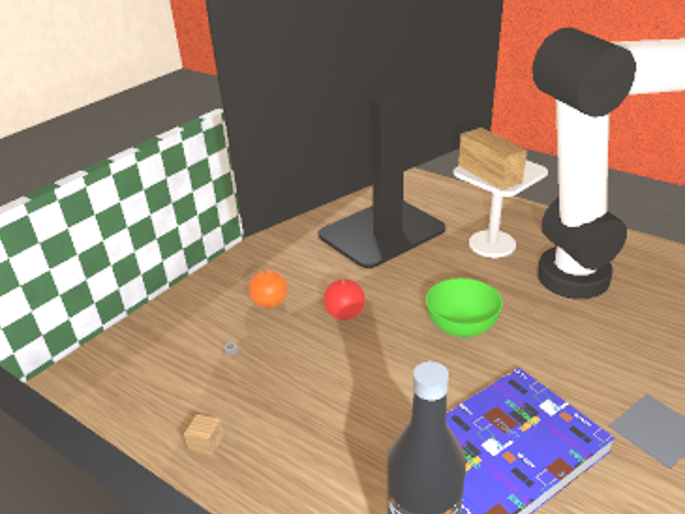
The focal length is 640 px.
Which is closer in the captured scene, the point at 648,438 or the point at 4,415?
the point at 4,415

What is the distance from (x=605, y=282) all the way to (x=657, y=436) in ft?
1.025

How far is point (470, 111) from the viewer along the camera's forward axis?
1.300 metres

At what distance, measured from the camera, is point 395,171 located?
3.933 ft

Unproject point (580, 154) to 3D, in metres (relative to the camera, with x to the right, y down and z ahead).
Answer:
(0.354, -0.151, 0.953)

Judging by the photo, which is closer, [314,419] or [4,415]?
[4,415]

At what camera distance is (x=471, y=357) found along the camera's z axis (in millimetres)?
987

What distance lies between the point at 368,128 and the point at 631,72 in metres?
0.441

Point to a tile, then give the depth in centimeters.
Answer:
[657, 430], 84.8 centimeters

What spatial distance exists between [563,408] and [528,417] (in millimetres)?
54

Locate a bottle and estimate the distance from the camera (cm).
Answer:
(425, 490), 57.8 cm

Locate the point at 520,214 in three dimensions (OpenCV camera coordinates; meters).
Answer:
(0.371, -0.087, 1.331)

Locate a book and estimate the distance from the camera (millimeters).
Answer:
(518, 454), 797 millimeters

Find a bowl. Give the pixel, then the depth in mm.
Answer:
(464, 306), 1075 mm

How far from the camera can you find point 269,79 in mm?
982

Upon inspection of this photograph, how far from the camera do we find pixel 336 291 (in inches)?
41.02

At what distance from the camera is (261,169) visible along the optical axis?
41.07 inches

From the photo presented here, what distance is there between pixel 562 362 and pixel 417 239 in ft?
1.297

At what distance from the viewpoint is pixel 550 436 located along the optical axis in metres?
0.819

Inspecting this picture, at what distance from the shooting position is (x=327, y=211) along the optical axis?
4.519 ft
